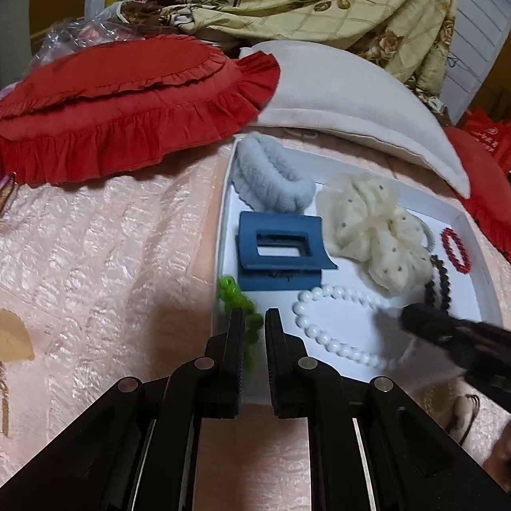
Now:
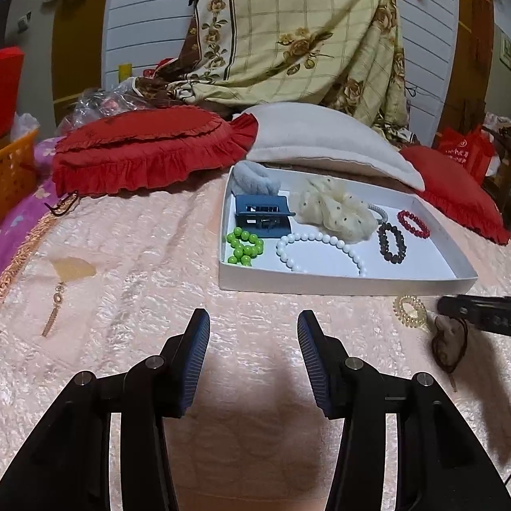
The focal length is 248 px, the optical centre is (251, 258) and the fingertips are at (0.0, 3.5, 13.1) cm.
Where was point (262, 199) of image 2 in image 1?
[283, 223]
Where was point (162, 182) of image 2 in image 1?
[121, 168]
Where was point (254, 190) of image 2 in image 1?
[271, 202]
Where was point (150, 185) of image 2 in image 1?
[103, 173]
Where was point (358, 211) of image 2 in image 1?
[413, 248]
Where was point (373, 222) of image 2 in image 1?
[427, 266]
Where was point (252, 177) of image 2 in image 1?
[271, 178]
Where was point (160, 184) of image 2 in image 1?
[120, 171]
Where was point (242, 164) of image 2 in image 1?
[253, 141]
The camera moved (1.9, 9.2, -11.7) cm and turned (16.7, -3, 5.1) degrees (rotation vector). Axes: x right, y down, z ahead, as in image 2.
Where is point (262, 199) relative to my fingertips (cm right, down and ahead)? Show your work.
Match in image 1: (283, 223)
Lens distortion: small
With the camera's turn undone = (283, 223) rotated by (-16.7, 3, -5.1) degrees = (296, 292)
Parallax in y = 292 - 199 = 93 px
Pixels from centre = 292 - 258 = 34 px
Depth = (focal length * move down - pixels from centre * move ahead) / parallax = (248 * 9.2 - 34 * (-11.7)) / 93 = (2281.6 - (-397.8)) / 93 = 2679.4 / 93 = 28.8 cm
Right of the camera: about 1.2 cm
Down from the camera: about -7.0 cm
From the fingertips = (right, down, depth) - fingertips = (1.2, -7.0, 28.8) - (0.0, 3.5, 13.1) = (1.2, -10.5, 15.7) cm
Between the fingers? no
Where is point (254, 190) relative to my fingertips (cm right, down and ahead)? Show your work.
Match in image 1: (271, 202)
Lens distortion: small
With the camera's turn undone = (271, 202) rotated by (-16.7, 3, -5.1) degrees = (282, 273)
Parallax in y = 273 - 190 = 83 px
Pixels from centre = 273 - 258 = 15 px
Depth = (focal length * move down - pixels from centre * move ahead) / parallax = (248 * 9.2 - 15 * (-11.7)) / 83 = (2281.6 - (-175.5)) / 83 = 2457.1 / 83 = 29.6 cm
Right of the camera: about 0.3 cm
Down from the camera: about -8.3 cm
From the fingertips = (right, down, depth) - fingertips = (0.3, -8.3, 29.6) - (0.0, 3.5, 13.1) = (0.3, -11.8, 16.5) cm
Between the fingers? no
